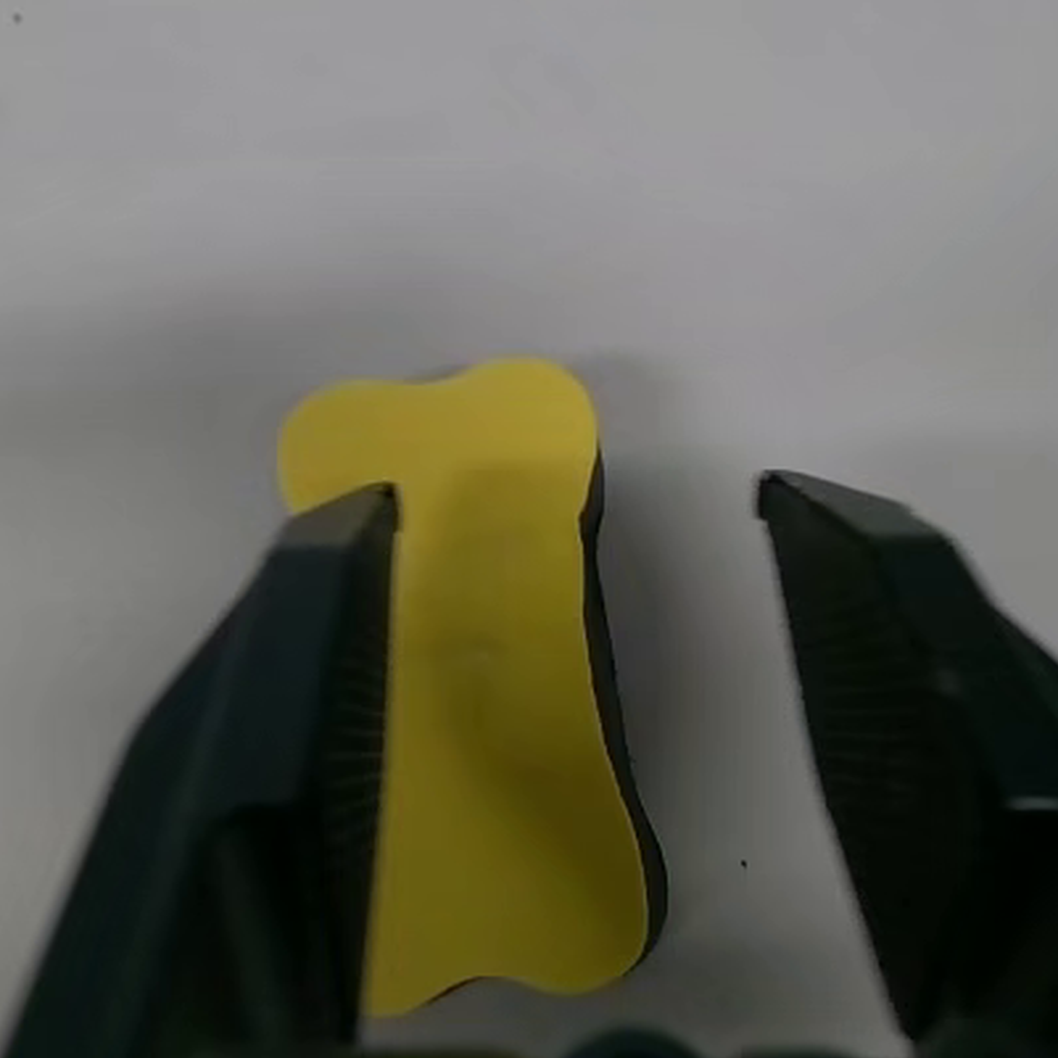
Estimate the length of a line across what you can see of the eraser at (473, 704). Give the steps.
Actual size ≈ 6.3 cm
Opposite edges: (430, 380), (510, 979)
Apparent size = √((510 − 430)² + (979 − 380)²) = 604 px
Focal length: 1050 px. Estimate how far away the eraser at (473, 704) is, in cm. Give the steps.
Distance from the camera = focal length × actual size / apparent size = 1050 × 6.3 / 604 = 11.0 cm
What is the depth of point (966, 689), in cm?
6.8
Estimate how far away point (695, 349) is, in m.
0.137
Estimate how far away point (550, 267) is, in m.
0.144
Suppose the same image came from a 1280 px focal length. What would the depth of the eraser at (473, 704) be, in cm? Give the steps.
Distance from the camera = focal length × actual size / apparent size = 1280 × 6.3 / 604 = 13.4 cm
